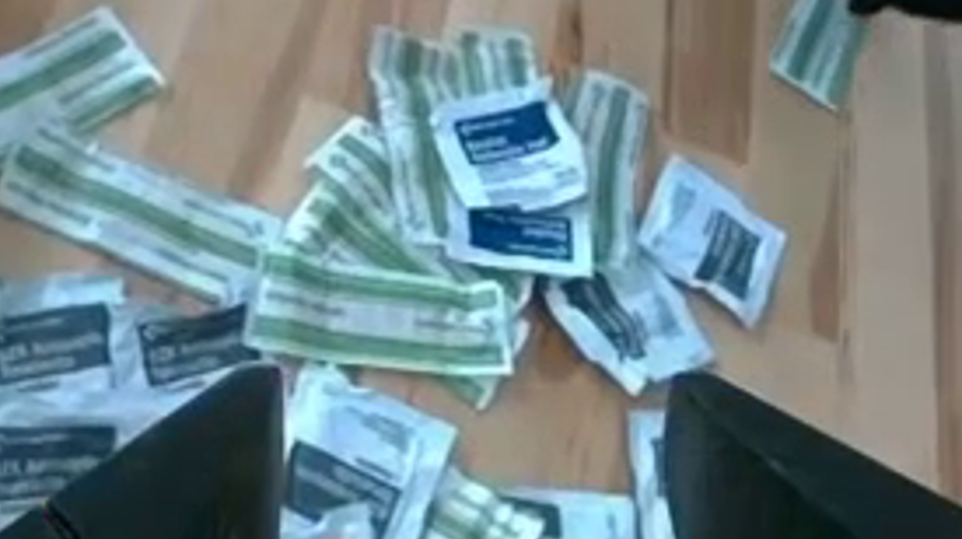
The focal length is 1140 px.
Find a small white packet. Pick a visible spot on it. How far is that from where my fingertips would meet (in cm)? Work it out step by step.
Where the fingertips would meet: pixel (490, 442), depth ≈ 11.0 cm
Small white packet: pixel (512, 152), depth ≈ 40.3 cm
Forward = object depth − fingertip depth = 40.3 − 11.0 = 29.3 cm
Right of the fingertips ≈ 3.5 cm
Down from the fingertips ≈ -5.2 cm
Total distance = √(forward² + right² + down²) = √(29.3² + 3.5² + (-5.2)²) = 30.0 cm
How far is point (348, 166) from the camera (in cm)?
38.3
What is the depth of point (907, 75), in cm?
49.8
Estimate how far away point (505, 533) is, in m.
0.34
